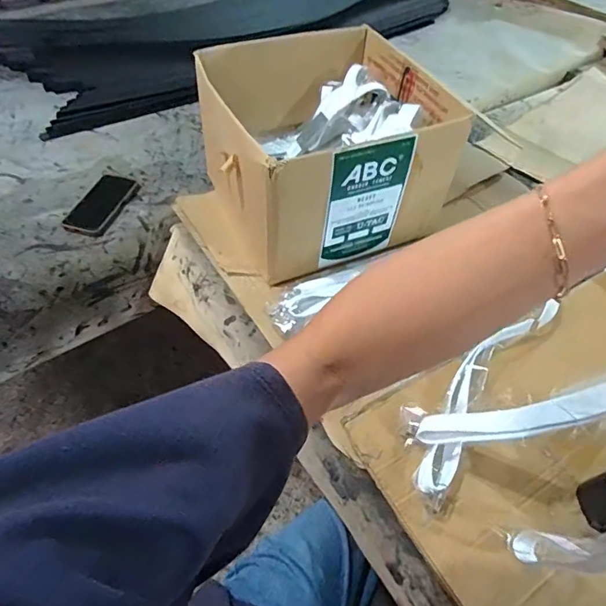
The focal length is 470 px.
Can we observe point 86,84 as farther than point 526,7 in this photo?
No

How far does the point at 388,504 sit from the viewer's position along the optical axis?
57.6cm

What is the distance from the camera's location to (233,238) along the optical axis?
0.832 meters

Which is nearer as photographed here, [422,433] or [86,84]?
[422,433]

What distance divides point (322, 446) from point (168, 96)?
0.941 metres

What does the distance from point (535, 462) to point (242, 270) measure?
0.525 meters

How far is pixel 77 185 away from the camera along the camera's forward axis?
0.939m

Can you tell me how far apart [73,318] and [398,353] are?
0.775 metres

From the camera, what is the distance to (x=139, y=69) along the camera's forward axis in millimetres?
1158

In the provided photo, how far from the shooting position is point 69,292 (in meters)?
0.823

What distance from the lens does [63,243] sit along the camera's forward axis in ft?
2.763

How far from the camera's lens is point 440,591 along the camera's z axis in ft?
1.732

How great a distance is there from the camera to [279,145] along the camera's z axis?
0.929 m

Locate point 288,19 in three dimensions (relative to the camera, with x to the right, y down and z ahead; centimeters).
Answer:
(-4.8, -92.8, 152.7)

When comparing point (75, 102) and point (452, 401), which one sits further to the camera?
point (75, 102)

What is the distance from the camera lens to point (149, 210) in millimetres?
903

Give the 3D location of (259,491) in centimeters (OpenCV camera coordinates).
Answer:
(-2.3, 9.9, 24.4)

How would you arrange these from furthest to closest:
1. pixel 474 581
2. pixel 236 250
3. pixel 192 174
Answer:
pixel 192 174, pixel 236 250, pixel 474 581

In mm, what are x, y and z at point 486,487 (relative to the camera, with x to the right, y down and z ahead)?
(231, 232, 586)

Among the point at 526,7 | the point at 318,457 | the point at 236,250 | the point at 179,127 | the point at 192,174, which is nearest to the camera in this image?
the point at 318,457

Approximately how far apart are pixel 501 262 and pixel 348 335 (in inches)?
3.58

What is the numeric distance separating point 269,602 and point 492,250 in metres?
0.554

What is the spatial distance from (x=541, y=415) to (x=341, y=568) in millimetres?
356
